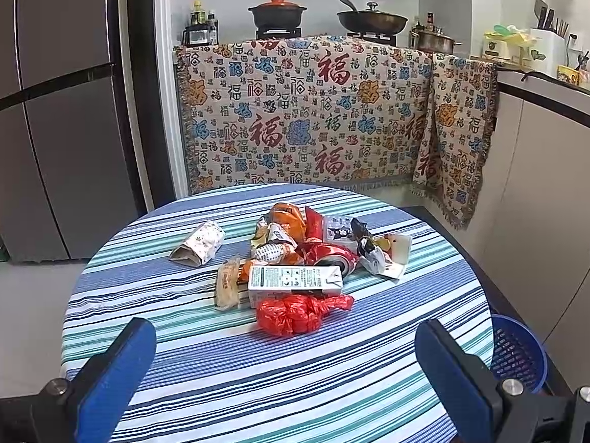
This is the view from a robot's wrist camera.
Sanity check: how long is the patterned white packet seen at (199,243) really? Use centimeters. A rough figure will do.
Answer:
roughly 9 centimeters
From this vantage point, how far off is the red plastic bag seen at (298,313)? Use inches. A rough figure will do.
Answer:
roughly 14 inches
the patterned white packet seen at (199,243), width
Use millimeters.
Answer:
roughly 48 millimeters
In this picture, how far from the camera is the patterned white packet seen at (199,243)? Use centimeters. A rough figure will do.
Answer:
roughly 46 centimeters
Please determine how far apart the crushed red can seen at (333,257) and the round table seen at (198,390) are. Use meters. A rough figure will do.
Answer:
roughly 0.24 meters
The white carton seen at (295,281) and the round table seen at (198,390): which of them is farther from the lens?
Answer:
the white carton
